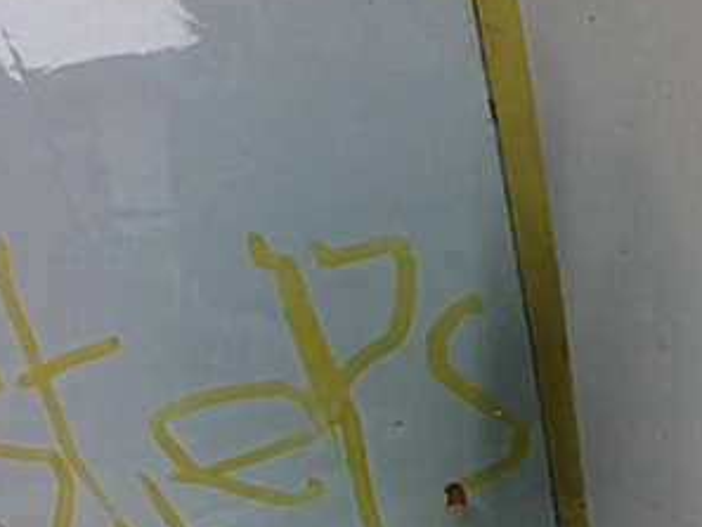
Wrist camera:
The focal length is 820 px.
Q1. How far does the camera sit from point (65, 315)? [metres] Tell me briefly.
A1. From where the picture was taken, point (65, 315) is about 0.126 m away.

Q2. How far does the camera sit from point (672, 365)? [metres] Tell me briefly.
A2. From where the picture was taken, point (672, 365) is about 0.237 m away.

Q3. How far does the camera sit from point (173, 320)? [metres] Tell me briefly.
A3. From where the picture was taken, point (173, 320) is about 0.127 m away.

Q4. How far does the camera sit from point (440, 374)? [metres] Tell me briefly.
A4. From where the picture was taken, point (440, 374) is about 0.130 m away.

